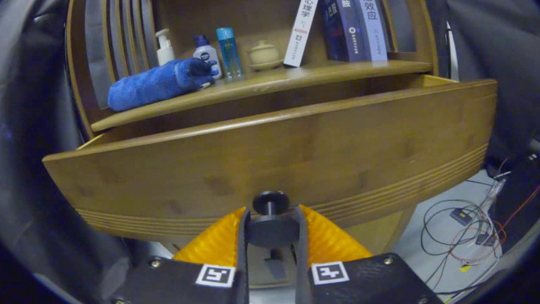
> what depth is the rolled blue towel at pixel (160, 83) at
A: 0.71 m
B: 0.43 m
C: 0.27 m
C
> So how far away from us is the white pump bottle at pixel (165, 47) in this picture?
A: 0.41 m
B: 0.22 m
A
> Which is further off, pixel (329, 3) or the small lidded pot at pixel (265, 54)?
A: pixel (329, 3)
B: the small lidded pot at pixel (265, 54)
B
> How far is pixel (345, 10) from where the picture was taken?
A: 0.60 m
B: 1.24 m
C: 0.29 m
C
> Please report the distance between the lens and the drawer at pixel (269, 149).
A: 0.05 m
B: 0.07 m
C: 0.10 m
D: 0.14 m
D
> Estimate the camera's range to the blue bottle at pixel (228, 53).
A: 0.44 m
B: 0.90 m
A
